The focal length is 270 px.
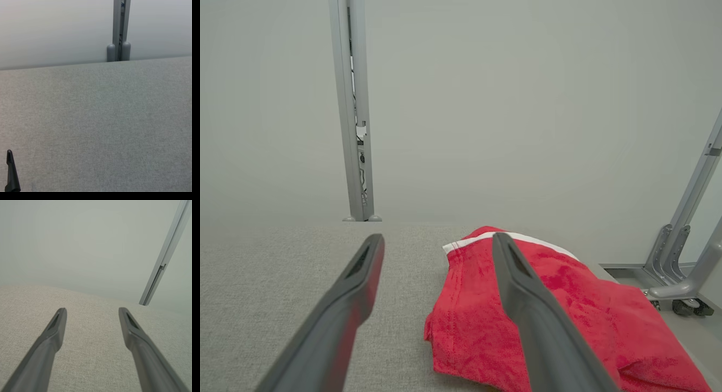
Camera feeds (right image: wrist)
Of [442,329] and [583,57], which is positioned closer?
[442,329]

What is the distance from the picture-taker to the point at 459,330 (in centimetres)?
20.6

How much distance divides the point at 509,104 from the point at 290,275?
2.175 feet

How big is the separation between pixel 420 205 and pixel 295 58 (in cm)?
48.3

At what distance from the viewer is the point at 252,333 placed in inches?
8.08

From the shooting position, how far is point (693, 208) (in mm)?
911

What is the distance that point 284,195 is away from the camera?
0.70 meters

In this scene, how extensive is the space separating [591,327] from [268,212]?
812 mm

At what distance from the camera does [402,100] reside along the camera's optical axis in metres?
0.71

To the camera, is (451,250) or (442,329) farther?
(451,250)

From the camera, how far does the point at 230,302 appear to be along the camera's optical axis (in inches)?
9.25

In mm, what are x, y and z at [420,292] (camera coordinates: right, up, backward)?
(-45, -108, -287)

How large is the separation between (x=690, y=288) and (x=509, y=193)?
635 mm

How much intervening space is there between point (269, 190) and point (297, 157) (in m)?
0.13

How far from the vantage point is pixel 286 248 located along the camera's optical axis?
13.46 inches

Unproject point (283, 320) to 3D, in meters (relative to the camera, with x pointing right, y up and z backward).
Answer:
(-0.163, -0.114, -0.223)

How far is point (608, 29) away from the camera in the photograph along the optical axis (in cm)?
73.9

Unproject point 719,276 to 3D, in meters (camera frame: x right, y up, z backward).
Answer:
(0.740, -0.232, -0.793)

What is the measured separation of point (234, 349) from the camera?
0.19 meters

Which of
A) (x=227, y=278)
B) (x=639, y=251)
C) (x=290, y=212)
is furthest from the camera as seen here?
(x=639, y=251)

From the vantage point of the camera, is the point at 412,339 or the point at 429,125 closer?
the point at 412,339

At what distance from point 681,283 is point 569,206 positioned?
431 millimetres

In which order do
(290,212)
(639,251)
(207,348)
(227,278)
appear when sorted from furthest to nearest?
1. (639,251)
2. (290,212)
3. (227,278)
4. (207,348)
